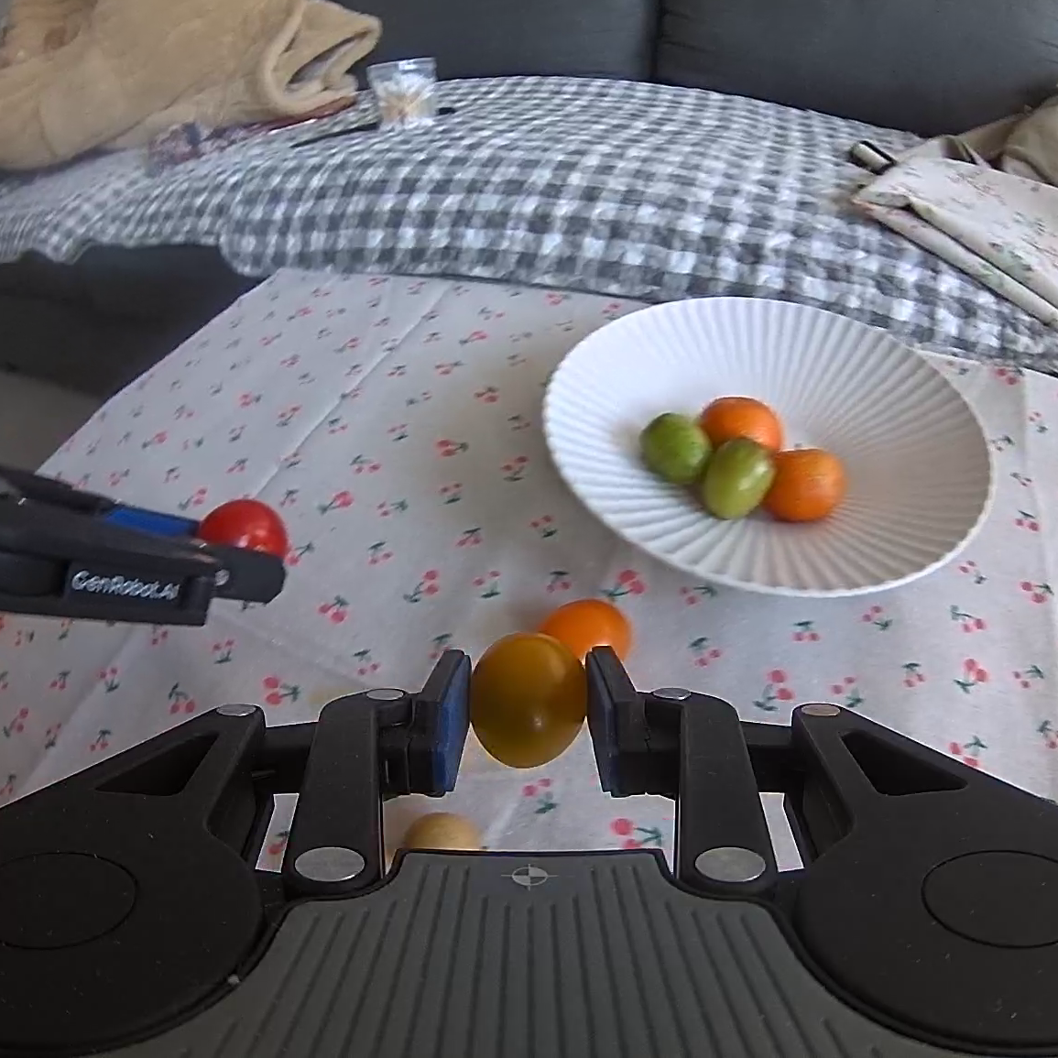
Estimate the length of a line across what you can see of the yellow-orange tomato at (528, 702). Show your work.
Physical span ≈ 2.7 cm
Edge pixels: (528, 633), (528, 767)
Span in the image = 767 - 633 = 134 px
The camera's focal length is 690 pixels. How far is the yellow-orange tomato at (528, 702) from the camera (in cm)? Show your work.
Distance from the camera = focal length · physical span / span in the image = 690 · 2.7 / 134 = 13.9 cm
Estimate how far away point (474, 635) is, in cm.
27.3
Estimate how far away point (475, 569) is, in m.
0.299
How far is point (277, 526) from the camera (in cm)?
24.8
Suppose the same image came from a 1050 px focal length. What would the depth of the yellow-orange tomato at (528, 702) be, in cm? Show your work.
Distance from the camera = focal length · physical span / span in the image = 1050 · 2.7 / 134 = 21.2 cm
